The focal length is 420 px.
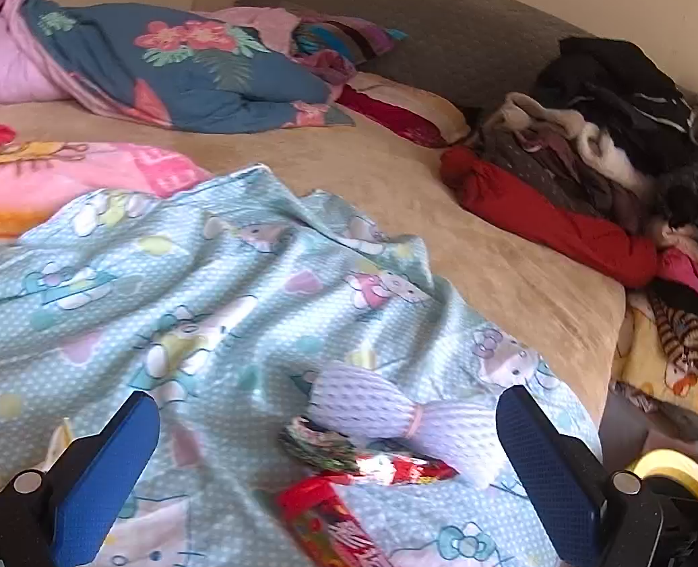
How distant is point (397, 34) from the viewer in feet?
4.651

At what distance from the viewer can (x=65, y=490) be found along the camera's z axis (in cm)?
5.8

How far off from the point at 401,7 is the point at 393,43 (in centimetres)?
18.7

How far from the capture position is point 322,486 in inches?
8.68

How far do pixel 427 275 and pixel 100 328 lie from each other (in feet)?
1.146

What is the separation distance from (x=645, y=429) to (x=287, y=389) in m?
0.864

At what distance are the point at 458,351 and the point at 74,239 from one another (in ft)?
1.247

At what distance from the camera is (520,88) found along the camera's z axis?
50.12 inches

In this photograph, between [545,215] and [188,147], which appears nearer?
[188,147]

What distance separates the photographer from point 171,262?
0.343m

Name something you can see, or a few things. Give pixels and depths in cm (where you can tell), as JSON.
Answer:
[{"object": "blue cat sheet", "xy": [120, 326], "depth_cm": 27.1}, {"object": "shiny red wrapper", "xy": [390, 467], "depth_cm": 25.2}, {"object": "red box", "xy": [343, 549], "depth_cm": 19.0}, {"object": "big bed", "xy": [457, 232], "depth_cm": 69.0}, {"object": "white net sleeve", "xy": [390, 401]}]

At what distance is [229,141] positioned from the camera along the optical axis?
2.398 ft

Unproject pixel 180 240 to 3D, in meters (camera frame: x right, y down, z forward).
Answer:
(-0.157, -0.040, 0.365)

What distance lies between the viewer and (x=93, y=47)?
25.52 inches

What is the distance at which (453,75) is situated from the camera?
137.5 cm

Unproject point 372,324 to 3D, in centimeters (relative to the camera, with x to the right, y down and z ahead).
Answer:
(2.2, 3.8, 38.4)

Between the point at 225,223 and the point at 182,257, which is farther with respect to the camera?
the point at 225,223

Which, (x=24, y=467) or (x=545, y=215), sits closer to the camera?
(x=24, y=467)
